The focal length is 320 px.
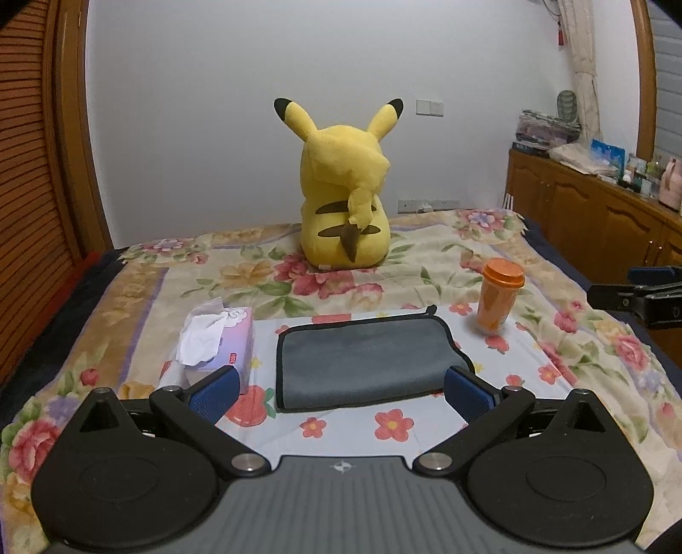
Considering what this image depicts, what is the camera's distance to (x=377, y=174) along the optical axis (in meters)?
0.695

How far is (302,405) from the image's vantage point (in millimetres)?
419

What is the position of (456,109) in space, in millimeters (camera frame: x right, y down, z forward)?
(657, -1084, 1543)

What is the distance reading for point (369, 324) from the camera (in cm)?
58.1

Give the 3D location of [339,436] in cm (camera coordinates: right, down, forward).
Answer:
(-0.6, 18.7, 38.9)

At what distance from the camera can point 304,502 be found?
1.89 inches

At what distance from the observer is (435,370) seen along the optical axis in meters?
0.459

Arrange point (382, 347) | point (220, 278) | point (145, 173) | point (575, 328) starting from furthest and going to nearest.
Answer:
point (145, 173) → point (220, 278) → point (575, 328) → point (382, 347)

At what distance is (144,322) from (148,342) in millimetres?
71

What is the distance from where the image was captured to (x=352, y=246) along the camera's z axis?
0.752 meters

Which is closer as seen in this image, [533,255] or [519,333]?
[519,333]

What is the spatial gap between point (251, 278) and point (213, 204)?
1.096 metres

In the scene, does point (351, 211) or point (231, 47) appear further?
point (231, 47)

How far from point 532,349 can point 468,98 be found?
1649 millimetres

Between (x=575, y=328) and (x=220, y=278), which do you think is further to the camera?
(x=220, y=278)

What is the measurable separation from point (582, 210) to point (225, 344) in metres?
1.644

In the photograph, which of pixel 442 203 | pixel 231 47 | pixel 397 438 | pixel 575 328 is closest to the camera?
pixel 397 438

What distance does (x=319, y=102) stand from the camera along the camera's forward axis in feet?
4.735

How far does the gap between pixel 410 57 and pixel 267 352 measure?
1.700 meters

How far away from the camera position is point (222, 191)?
1.608 metres

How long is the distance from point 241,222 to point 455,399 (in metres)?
1.782

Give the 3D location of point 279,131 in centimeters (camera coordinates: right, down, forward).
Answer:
(-34.0, -85.7, 149.3)

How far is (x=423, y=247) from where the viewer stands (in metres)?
0.916
